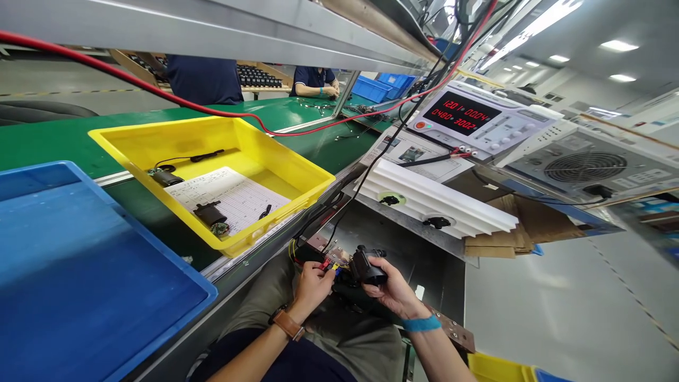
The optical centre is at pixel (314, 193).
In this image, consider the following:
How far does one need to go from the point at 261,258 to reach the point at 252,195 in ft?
2.556

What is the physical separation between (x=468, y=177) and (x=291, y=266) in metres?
0.900

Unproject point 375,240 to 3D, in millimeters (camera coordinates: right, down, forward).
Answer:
(328, 338, 898)

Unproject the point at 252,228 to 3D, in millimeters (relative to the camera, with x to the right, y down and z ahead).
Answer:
(-115, 86, 302)

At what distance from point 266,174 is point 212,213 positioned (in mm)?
281

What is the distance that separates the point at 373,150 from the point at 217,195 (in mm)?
580

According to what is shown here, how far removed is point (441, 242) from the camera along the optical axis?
62.9cm

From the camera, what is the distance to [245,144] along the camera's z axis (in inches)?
24.02

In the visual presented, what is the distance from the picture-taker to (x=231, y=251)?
1.292 feet

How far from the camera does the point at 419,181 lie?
565 mm

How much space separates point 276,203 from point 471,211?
2.094 feet

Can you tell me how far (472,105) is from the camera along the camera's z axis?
1.336 ft

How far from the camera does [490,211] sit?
546 millimetres

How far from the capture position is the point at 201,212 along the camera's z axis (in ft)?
1.365

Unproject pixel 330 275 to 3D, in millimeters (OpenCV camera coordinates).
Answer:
(36, 258, 392)

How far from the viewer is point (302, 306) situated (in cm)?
32.6

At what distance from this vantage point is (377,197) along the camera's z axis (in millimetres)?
674
